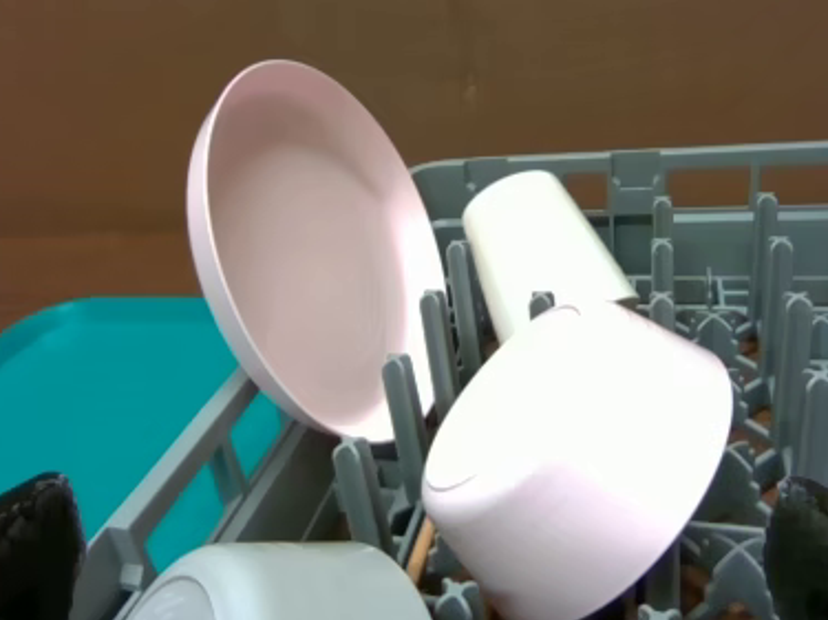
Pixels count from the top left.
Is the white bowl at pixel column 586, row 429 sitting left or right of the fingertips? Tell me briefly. Right, no doubt.
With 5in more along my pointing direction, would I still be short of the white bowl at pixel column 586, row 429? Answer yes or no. No.
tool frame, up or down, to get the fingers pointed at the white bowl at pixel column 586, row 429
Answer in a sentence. It's down.
